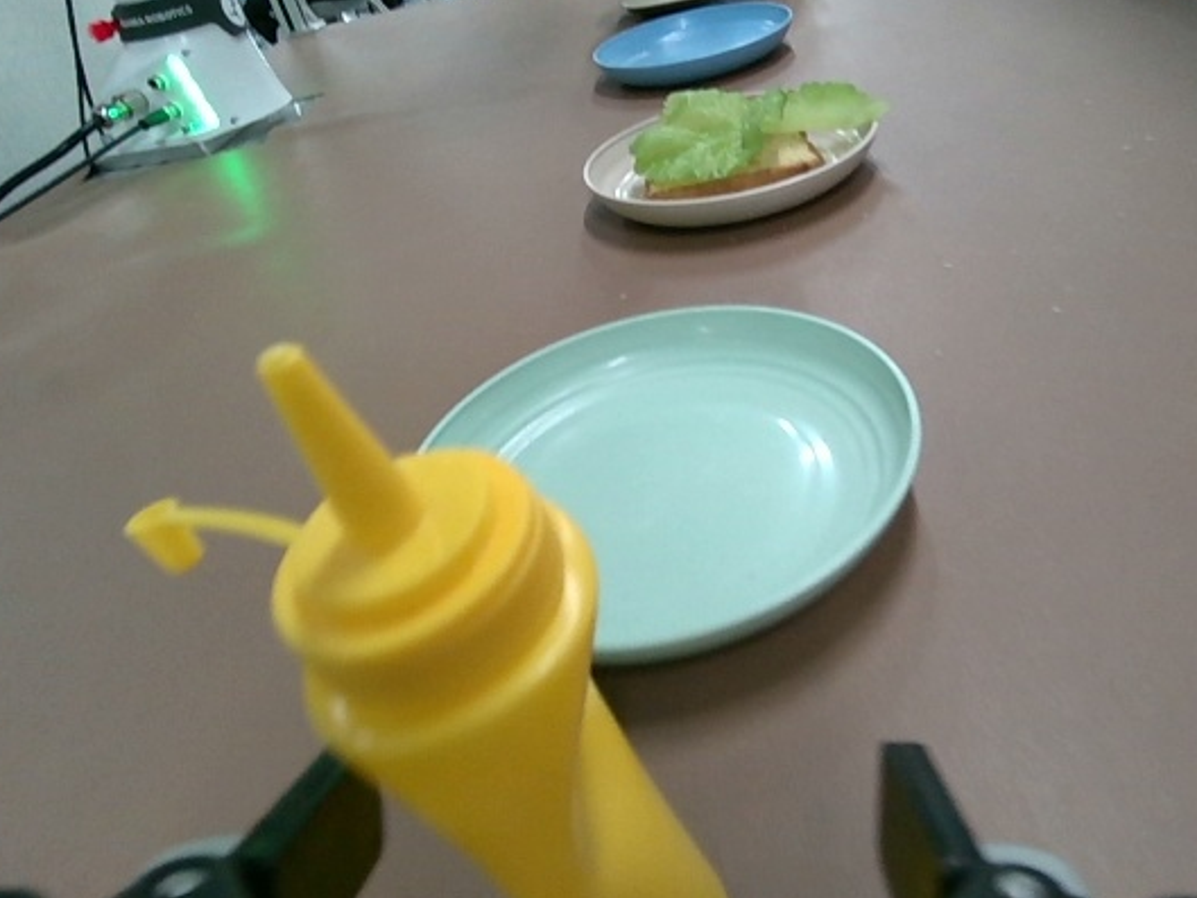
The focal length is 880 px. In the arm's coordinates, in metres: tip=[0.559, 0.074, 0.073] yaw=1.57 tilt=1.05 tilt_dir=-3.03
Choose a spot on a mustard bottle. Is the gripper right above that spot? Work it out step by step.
Mustard bottle: pixel (435, 586)
Spot straight below the gripper: (638, 761)
Offset right in the picture ≈ -0.007 m
Offset up in the picture ≈ -0.021 m, ignoring height (the point only appears above the landing spot because of the viewpoint)
Picture right, in the arm's axes = (cos(yaw), sin(yaw)) = (cos(1.57), sin(1.57)) = (0.001, 1.000)
Picture up, in the arm's axes = (-sin(yaw), cos(yaw)) = (-1.000, 0.001)
Move = offset right × picture right + offset up × picture up = -0.007 × (0.001, 1.000) + (-0.021) × (-1.000, 0.001) = (0.021, -0.007) m
New position = tip + move = (0.559, 0.074) + (0.021, -0.007) = (0.580, 0.067) m
Length of the move = √(0.021² + (-0.007)²) = 0.022 m
Lined up (within 0.02 m)? 0.022 ≥ 0.02, so no
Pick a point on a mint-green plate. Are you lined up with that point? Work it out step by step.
Mint-green plate: pixel (727, 449)
Spot straight below the gripper: (638, 761)
Offset right in the picture ≈ 0.012 m
Offset up in the picture ≈ 0.186 m
Picture right, in the arm's axes = (cos(yaw), sin(yaw)) = (cos(1.57), sin(1.57)) = (0.001, 1.000)
Picture up, in the arm's axes = (-sin(yaw), cos(yaw)) = (-1.000, 0.001)
Move = offset right × picture right + offset up × picture up = 0.012 × (0.001, 1.000) + 0.186 × (-1.000, 0.001) = (-0.186, 0.012) m
New position = tip + move = (0.559, 0.074) + (-0.186, 0.012) = (0.373, 0.086) m
Length of the move = √((-0.186)² + 0.012²) = 0.186 m
Lined up (within 0.02 m)? 0.186 ≥ 0.02, so no
